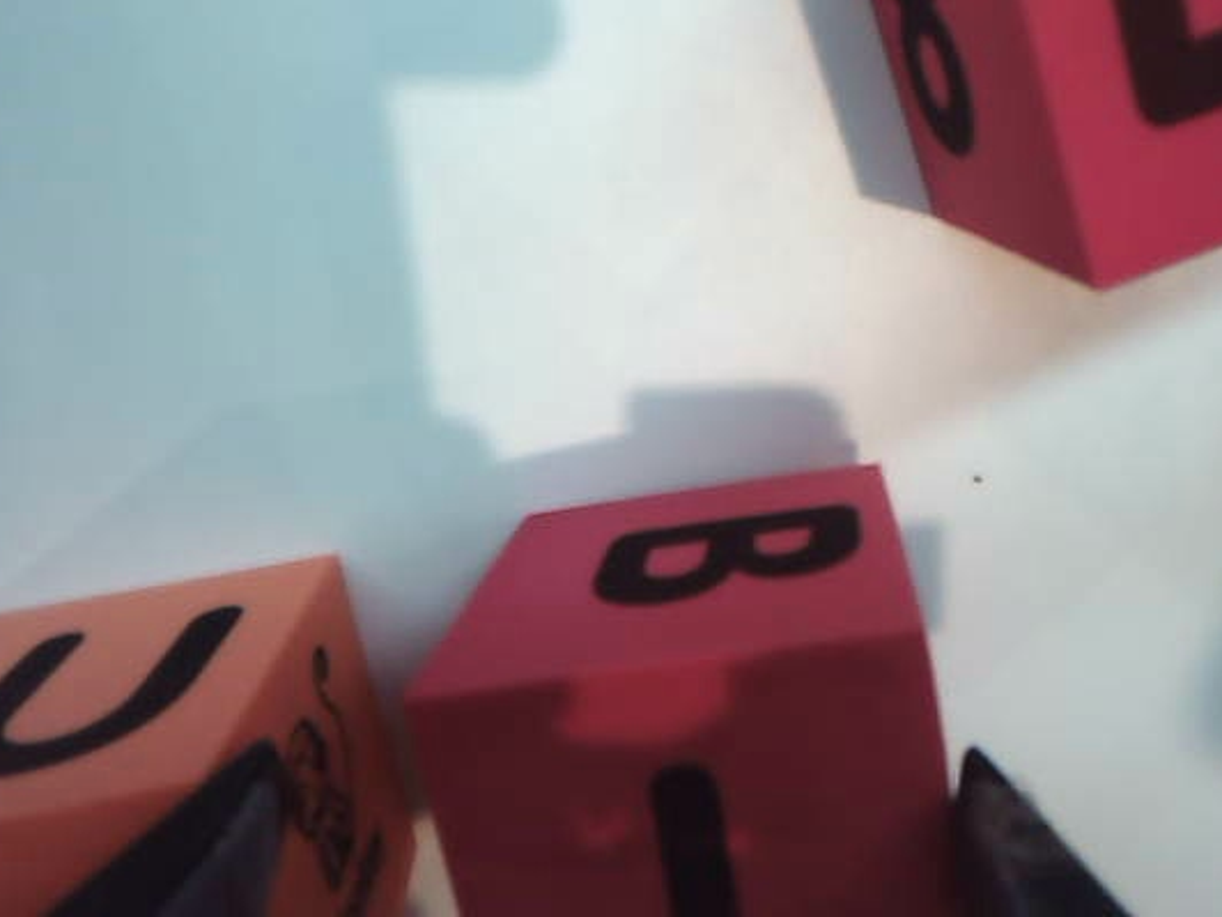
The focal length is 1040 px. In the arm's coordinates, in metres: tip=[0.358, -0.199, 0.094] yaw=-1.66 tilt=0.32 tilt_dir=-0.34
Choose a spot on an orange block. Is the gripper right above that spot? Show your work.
Orange block: pixel (129, 715)
Going straight down, the gripper lands at: (616, 785)
Gap right in the picture ≈ -0.053 m
Gap up in the picture ≈ -0.005 m (as if seen from straight overhead; perspective puts the point's pixel above the landing spot)
Picture right, in the arm's axes = (cos(yaw), sin(yaw)) = (cos(-1.66), sin(-1.66)) = (-0.089, -0.996)
Picture up, in the arm's axes = (-sin(yaw), cos(yaw)) = (0.996, -0.089)
Move = gap right * picture right + gap up * picture up = -0.053 * (-0.089, -0.996) + (-0.005) * (0.996, -0.089) = (0.000, 0.053) m
Goal = tip + move = (0.358, -0.199) + (0.000, 0.053) = (0.358, -0.146) m
Distance to move = sqrt(0.000^2 + 0.053^2) = 0.053 m
Lined up (within 0.02 m)? 0.053 >= 0.02, so no
